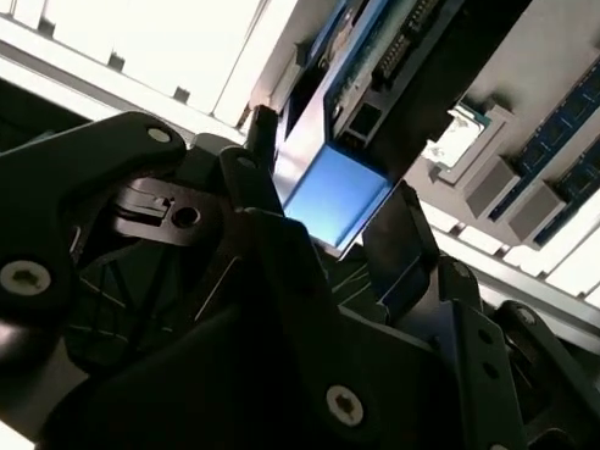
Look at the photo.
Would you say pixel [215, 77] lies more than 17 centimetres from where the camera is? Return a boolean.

True

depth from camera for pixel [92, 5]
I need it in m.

Roughly 0.252 metres.

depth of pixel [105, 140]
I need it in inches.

Roughly 3.7 inches.

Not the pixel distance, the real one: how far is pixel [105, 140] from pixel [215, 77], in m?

Roughly 0.192 metres.

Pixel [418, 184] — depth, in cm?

Roughly 30.0 centimetres.

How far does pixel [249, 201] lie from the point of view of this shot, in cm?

Roughly 10.1 centimetres.

